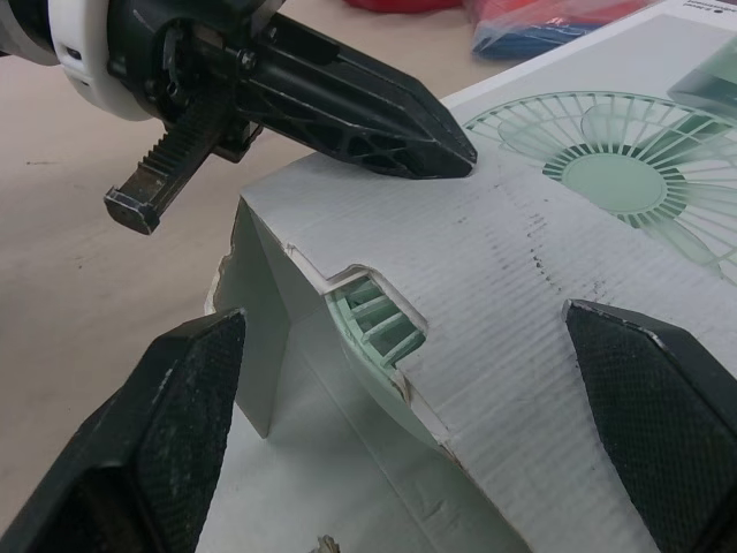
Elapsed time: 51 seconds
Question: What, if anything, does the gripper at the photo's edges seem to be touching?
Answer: A white cardboard box

Question: What is the depth separation between pixel [472, 334] and pixel [431, 184], the farther of the two (meters)? Return JSON.
Answer: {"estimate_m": 0.037}

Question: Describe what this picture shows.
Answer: Black gripper jaws are around an open white cardboard box with a green fan printed on it, while another black robotic gripper reaches in from the upper left.

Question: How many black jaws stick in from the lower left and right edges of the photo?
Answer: Two

Question: Pixel [89, 340]: how much farther than pixel [527, 454] (meters)? Return JSON.
Answer: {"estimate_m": 0.139}

Question: Which is the closer of the two, pixel [595, 421] or the green fan at [375, 323]? Return JSON.
Answer: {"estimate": "pixel [595, 421]"}

Question: Compared to pixel [291, 78], how much farther from the lens is pixel [526, 101] (meters)? Return JSON.
Answer: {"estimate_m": 0.047}

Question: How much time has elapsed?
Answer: 51 seconds

